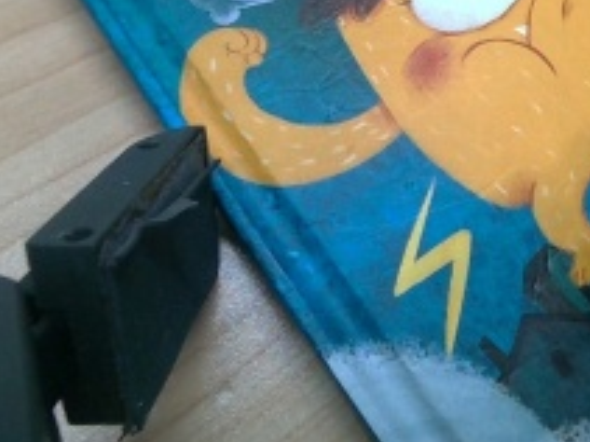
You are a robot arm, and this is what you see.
how far away is the cover @ (527, 51) from the camera in this shot Around 4.3in
Tell me the distance from the viewpoint to the spot at (194, 62). Around 4.1in
Depth of the spot at (281, 9) from the viewer? Around 4.3in
Could you tell me how far apart the spot at (325, 93) and the cover @ (527, 51) really are? Around 1.6in
